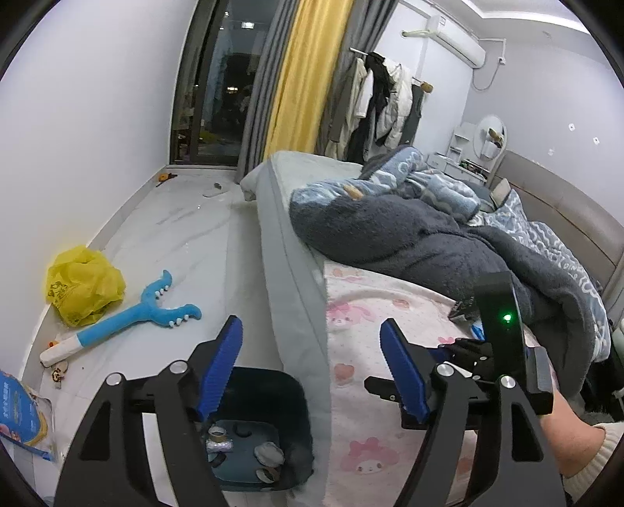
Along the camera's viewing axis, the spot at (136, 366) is 53 cm out.
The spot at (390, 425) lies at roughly 20 cm from the camera.
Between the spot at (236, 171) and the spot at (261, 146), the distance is 31 cm.
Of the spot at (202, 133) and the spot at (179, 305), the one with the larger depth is the spot at (202, 133).
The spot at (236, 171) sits 185 cm from the camera.
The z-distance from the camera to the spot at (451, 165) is 201 cm.
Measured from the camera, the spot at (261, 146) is 174 cm away.
